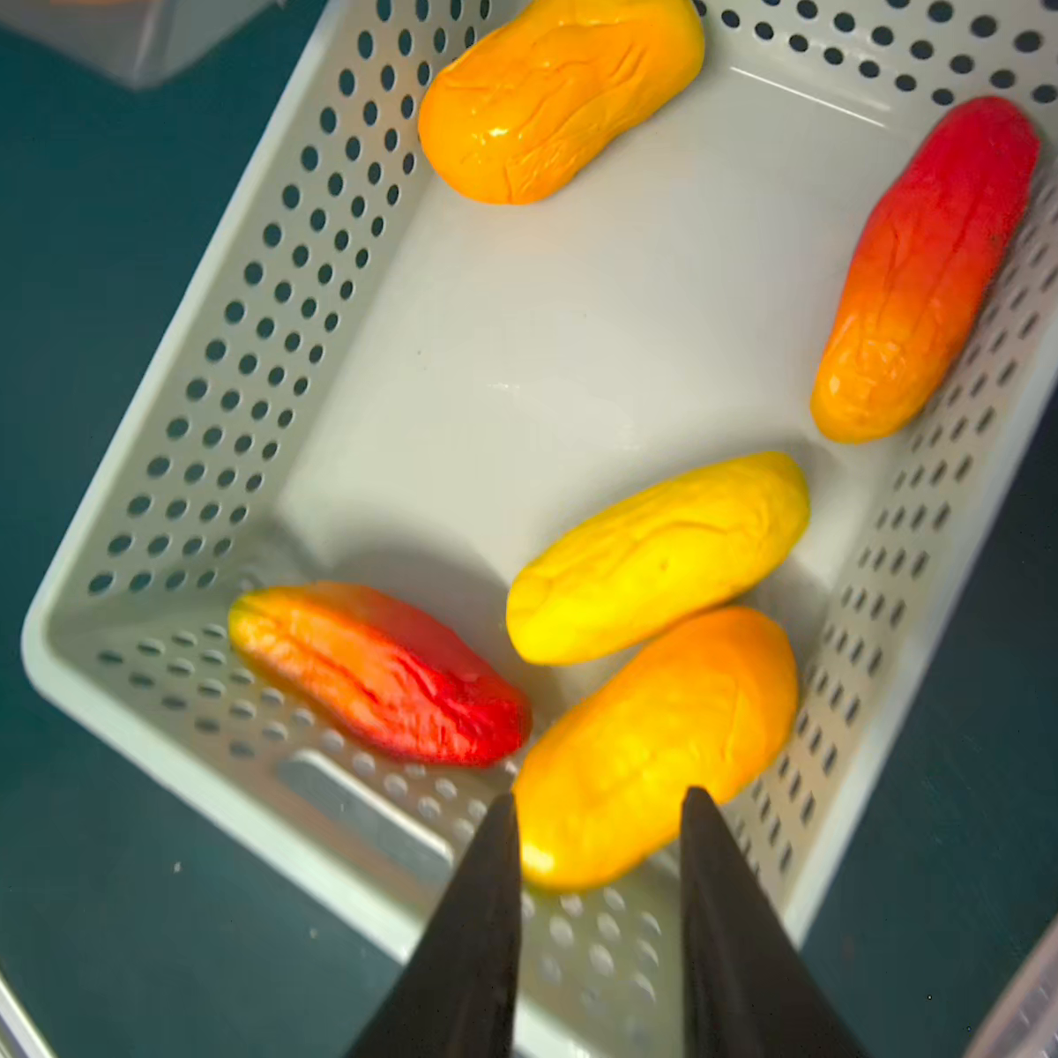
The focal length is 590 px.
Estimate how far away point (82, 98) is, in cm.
32.3
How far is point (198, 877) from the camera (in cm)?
27.3
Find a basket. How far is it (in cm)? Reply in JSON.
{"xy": [436, 368], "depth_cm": 27.1}
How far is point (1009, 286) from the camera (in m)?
0.20
